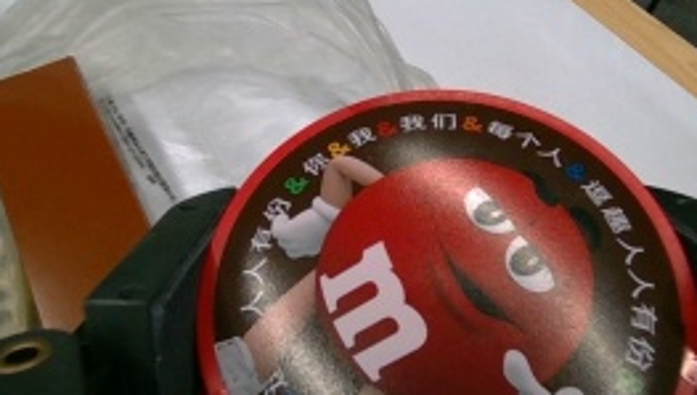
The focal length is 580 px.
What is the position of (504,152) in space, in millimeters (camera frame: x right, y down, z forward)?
(23, -7, 84)

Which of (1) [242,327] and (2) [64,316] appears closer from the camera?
(1) [242,327]

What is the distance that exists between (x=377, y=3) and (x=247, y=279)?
350 millimetres

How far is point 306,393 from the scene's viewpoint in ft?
0.240

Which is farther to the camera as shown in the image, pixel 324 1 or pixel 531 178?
pixel 324 1

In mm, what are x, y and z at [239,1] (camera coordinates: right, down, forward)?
(-53, -96, 283)

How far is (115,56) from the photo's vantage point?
31.8cm

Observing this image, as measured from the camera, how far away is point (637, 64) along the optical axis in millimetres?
365

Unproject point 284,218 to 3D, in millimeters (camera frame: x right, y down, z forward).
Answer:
(-9, 3, 83)

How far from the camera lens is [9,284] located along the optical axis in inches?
9.65

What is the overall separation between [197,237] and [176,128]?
0.265 metres

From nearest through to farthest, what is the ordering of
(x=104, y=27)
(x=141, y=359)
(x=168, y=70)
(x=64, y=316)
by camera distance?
1. (x=141, y=359)
2. (x=64, y=316)
3. (x=104, y=27)
4. (x=168, y=70)

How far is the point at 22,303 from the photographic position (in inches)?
9.50

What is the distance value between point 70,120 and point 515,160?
0.236 m

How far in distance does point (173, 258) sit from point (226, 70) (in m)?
0.282

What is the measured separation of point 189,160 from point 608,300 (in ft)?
0.906

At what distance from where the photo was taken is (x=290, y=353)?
7.5cm

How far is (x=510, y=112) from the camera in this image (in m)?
0.086

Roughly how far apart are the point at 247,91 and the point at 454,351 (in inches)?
11.46

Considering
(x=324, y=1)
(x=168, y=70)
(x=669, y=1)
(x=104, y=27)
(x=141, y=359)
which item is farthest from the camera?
(x=669, y=1)

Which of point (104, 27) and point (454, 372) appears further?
point (104, 27)

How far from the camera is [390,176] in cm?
8.4

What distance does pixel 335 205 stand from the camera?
0.272ft
